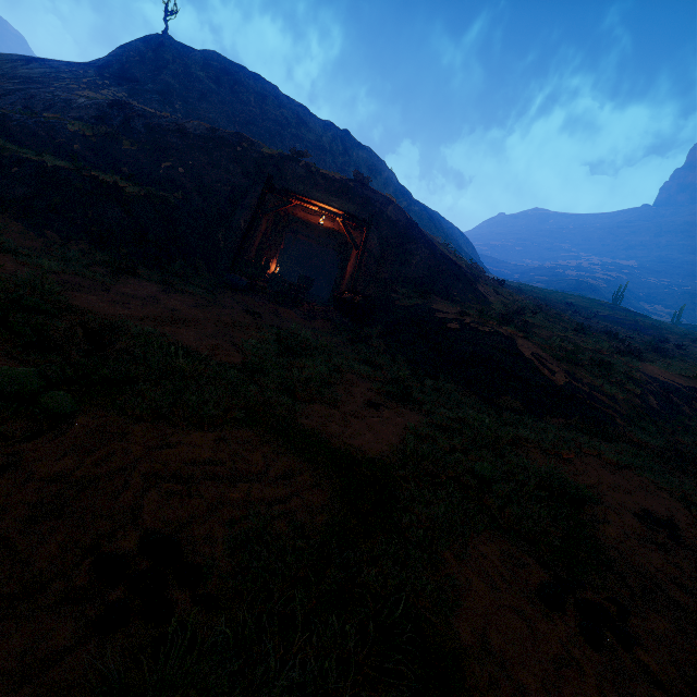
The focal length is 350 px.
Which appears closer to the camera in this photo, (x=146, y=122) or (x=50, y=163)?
(x=50, y=163)

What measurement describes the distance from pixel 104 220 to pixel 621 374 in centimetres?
1776

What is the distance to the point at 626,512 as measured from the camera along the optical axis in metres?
4.39

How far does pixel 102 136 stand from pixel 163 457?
2150cm

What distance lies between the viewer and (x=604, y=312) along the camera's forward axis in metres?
43.6

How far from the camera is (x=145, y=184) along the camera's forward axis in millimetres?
15258

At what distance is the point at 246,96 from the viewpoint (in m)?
38.7

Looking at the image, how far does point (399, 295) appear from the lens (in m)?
16.7

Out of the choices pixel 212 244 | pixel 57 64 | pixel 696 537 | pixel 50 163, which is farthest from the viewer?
pixel 57 64

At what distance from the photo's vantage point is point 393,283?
17703mm

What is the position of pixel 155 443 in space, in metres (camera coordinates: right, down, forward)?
(-1.39, 0.68, 2.50)

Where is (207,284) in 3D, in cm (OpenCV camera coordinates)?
(-524, -237, 1295)

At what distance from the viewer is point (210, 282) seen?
13672mm

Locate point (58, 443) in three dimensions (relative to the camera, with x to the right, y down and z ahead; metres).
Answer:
(-1.80, 0.59, 2.16)

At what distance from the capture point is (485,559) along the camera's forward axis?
2.58 metres

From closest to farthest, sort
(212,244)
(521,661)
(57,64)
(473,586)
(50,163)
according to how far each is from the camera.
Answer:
(521,661), (473,586), (50,163), (212,244), (57,64)

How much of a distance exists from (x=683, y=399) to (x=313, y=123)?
4726 cm

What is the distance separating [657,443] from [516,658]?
9.06m

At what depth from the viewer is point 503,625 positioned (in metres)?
2.03

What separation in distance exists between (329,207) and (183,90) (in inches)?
1272

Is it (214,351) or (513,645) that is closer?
(513,645)

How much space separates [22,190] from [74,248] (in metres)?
3.85

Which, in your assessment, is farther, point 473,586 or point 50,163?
point 50,163
